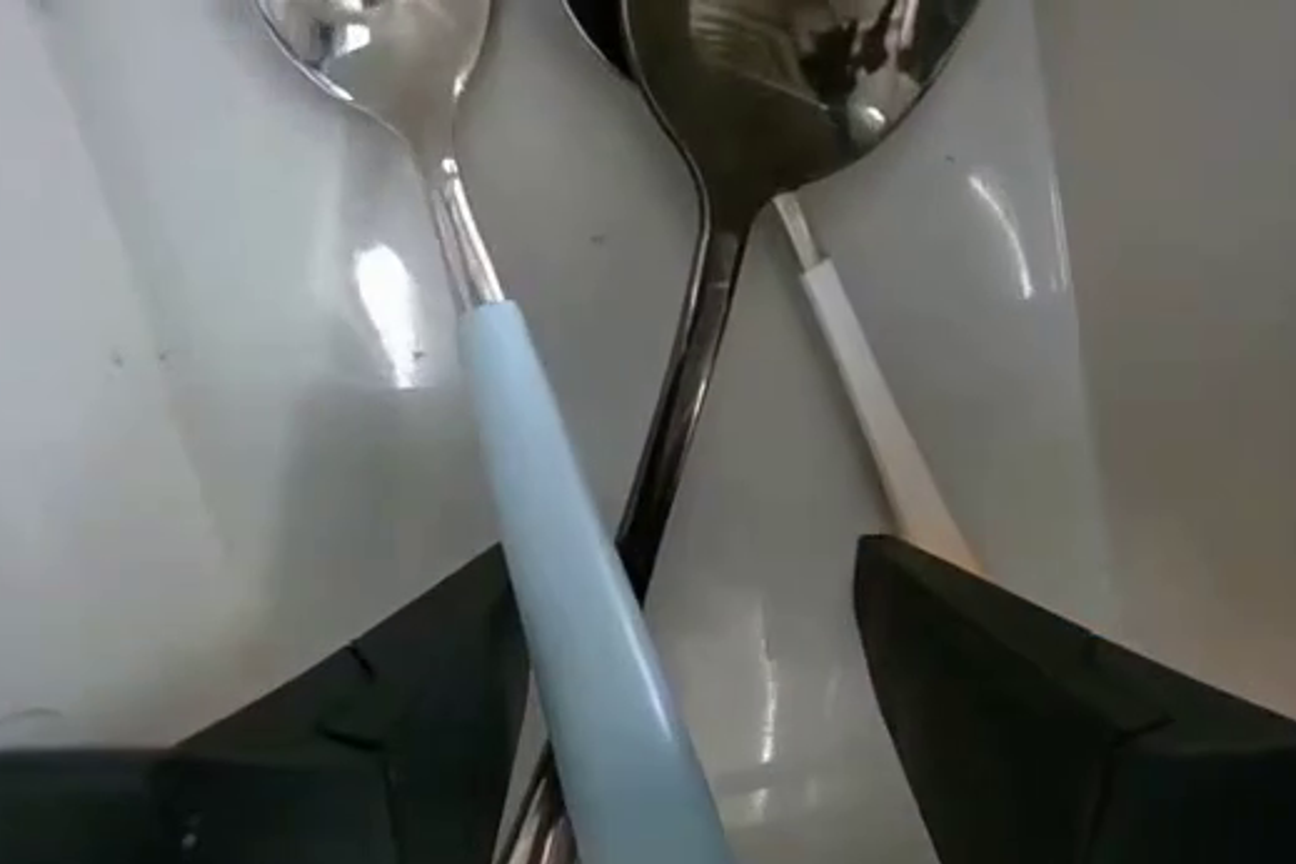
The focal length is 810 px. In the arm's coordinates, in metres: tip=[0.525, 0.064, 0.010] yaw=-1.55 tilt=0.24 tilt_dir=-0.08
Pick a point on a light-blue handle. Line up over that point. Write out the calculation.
Light-blue handle: pixel (528, 475)
Going straight down, the gripper lands at: (709, 574)
Error right in the picture ≈ -0.022 m
Error up in the picture ≈ 0.017 m
Picture right, in the arm's axes = (cos(yaw), sin(yaw)) = (cos(-1.55), sin(-1.55)) = (0.021, -1.000)
Picture up, in the arm's axes = (-sin(yaw), cos(yaw)) = (1.000, 0.021)
Move = error right × picture right + error up × picture up = -0.022 × (0.021, -1.000) + 0.017 × (1.000, 0.021) = (0.017, 0.022) m
Target = tip + move = (0.525, 0.064) + (0.017, 0.022) = (0.542, 0.086) m
Distance to move = √(0.017² + 0.022²) = 0.028 m
Lined up before the move (within 0.02 m)? 0.028 ≥ 0.02, so no
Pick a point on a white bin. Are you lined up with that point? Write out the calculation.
White bin: pixel (66, 375)
Going straight down, the gripper lands at: (709, 574)
Error right in the picture ≈ -0.079 m
Error up in the picture ≈ 0.028 m
Picture right, in the arm's axes = (cos(yaw), sin(yaw)) = (cos(-1.55), sin(-1.55)) = (0.021, -1.000)
Picture up, in the arm's axes = (-sin(yaw), cos(yaw)) = (1.000, 0.021)
Move = error right × picture right + error up × picture up = -0.079 × (0.021, -1.000) + 0.028 × (1.000, 0.021) = (0.026, 0.080) m
Target = tip + move = (0.525, 0.064) + (0.026, 0.080) = (0.551, 0.144) m
Distance to move = √(0.026² + 0.080²) = 0.084 m
Lined up (within 0.02 m)? 0.084 ≥ 0.02, so no
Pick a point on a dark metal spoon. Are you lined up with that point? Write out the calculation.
Dark metal spoon: pixel (700, 325)
Going straight down, the gripper lands at: (709, 574)
Error right in the picture ≈ -0.002 m
Error up in the picture ≈ 0.034 m
Picture right, in the arm's axes = (cos(yaw), sin(yaw)) = (cos(-1.55), sin(-1.55)) = (0.021, -1.000)
Picture up, in the arm's axes = (-sin(yaw), cos(yaw)) = (1.000, 0.021)
Move = error right × picture right + error up × picture up = -0.002 × (0.021, -1.000) + 0.034 × (1.000, 0.021) = (0.034, 0.003) m
Target = tip + move = (0.525, 0.064) + (0.034, 0.003) = (0.559, 0.067) m
Distance to move = √(0.034² + 0.003²) = 0.034 m
Lined up (within 0.02 m)? 0.034 ≥ 0.02, so no
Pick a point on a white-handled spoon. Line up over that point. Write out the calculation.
White-handled spoon: pixel (865, 375)
Going straight down, the gripper lands at: (709, 574)
Error right in the picture ≈ 0.021 m
Error up in the picture ≈ 0.028 m
Picture right, in the arm's axes = (cos(yaw), sin(yaw)) = (cos(-1.55), sin(-1.55)) = (0.021, -1.000)
Picture up, in the arm's axes = (-sin(yaw), cos(yaw)) = (1.000, 0.021)
Move = error right × picture right + error up × picture up = 0.021 × (0.021, -1.000) + 0.028 × (1.000, 0.021) = (0.028, -0.020) m
Target = tip + move = (0.525, 0.064) + (0.028, -0.020) = (0.553, 0.044) m
Distance to move = √(0.028² + (-0.020)²) = 0.034 m
Lined up before the move (within 0.02 m)? 0.034 ≥ 0.02, so no
